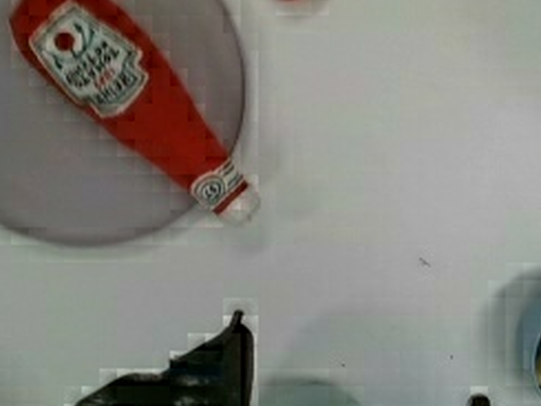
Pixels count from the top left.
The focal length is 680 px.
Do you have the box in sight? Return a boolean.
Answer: false
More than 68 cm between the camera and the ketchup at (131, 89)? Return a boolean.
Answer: false
